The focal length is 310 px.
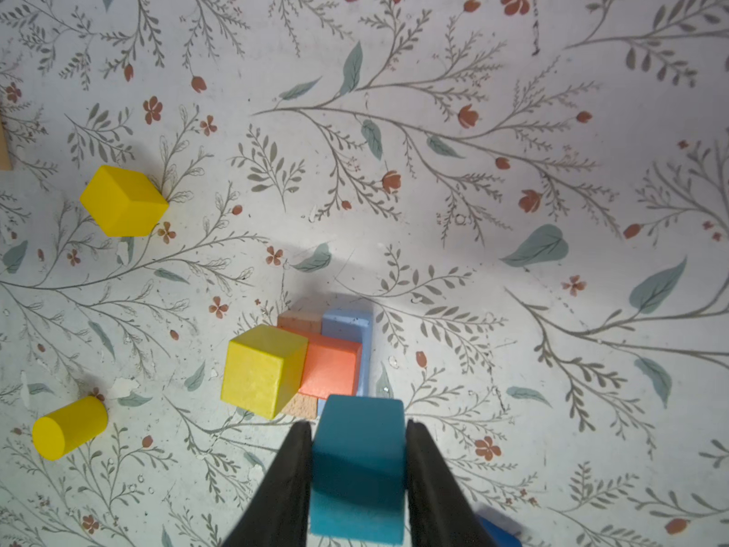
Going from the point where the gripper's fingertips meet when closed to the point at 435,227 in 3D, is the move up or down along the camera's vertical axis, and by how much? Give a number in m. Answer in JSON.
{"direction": "up", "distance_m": 0.074}

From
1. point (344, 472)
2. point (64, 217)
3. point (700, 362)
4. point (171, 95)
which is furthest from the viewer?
point (64, 217)

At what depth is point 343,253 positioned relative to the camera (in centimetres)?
19.2

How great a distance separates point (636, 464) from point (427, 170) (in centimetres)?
19.2

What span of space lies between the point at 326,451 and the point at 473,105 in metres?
0.174

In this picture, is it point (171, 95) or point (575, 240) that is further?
point (171, 95)

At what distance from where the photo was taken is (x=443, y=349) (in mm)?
186

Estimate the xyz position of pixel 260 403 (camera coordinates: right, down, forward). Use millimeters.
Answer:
(-49, 57, 144)

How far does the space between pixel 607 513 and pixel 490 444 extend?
2.77 inches

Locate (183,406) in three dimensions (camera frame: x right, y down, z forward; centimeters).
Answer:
(-13.3, 9.2, 22.5)

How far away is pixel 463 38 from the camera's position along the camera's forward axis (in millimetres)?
168

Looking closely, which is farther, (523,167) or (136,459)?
(136,459)

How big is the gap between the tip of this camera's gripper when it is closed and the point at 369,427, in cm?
0.8

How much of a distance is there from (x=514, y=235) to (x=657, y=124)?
0.276ft

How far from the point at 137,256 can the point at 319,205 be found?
143 millimetres

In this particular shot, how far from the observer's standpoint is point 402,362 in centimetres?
19.2

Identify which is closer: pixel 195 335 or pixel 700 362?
pixel 700 362

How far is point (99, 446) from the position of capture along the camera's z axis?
24.4 centimetres

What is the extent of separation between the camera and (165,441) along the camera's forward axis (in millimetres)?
231

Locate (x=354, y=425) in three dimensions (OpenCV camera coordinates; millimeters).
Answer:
(-3, 48, 103)

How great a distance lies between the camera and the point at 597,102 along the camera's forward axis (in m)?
0.159

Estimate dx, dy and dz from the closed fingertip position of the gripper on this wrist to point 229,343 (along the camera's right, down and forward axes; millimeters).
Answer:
(-62, -17, 50)

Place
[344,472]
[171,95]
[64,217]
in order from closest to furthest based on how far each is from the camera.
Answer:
[344,472] → [171,95] → [64,217]

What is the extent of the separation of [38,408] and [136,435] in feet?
0.320

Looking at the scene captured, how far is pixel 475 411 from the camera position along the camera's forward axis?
0.186m

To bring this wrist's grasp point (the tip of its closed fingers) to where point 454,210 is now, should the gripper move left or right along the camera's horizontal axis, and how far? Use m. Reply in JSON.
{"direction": "right", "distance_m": 0.054}

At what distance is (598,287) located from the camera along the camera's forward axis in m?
0.168
